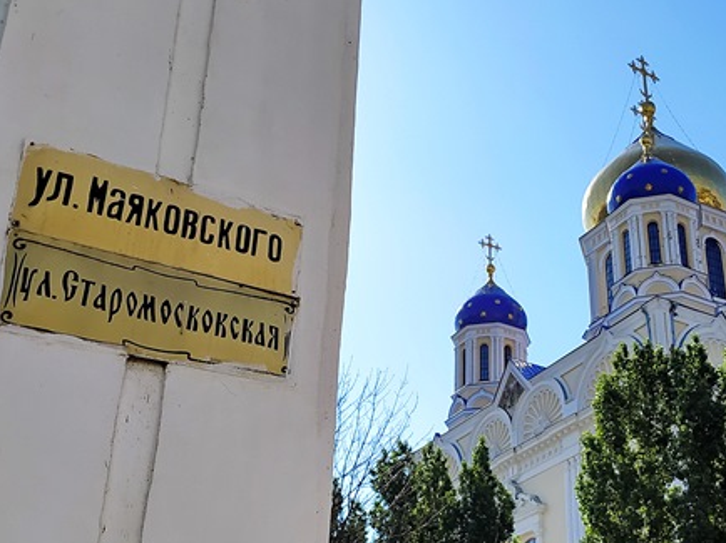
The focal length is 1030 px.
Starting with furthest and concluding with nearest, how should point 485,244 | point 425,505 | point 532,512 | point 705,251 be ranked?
1. point 485,244
2. point 705,251
3. point 532,512
4. point 425,505

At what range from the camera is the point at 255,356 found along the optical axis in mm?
2147

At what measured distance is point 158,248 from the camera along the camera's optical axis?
2.15 m

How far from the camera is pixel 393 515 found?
12.1 metres

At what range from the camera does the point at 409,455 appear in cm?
1264

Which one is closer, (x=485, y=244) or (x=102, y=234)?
(x=102, y=234)

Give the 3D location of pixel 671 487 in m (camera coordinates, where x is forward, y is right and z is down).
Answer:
(14.91, 4.59, 3.22)

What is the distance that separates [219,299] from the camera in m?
2.17

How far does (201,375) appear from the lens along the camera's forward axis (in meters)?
2.09

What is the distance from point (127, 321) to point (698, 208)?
84.8 ft

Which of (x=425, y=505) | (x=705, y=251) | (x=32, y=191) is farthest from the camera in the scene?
(x=705, y=251)

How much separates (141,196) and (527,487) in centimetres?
2247

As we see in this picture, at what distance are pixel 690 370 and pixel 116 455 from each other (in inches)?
573

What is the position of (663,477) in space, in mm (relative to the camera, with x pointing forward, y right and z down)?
(14900, 4462, 3061)

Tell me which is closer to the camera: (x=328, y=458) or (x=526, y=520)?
(x=328, y=458)

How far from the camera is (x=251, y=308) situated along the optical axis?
2.20 meters

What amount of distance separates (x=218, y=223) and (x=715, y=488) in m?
13.3

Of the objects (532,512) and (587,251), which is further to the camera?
(587,251)

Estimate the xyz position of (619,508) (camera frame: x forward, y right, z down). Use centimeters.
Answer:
(1511, 386, 358)

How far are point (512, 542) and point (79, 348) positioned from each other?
16.0m

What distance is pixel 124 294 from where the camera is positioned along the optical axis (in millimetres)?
2085

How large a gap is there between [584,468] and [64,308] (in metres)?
14.9

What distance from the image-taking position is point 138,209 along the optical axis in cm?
216
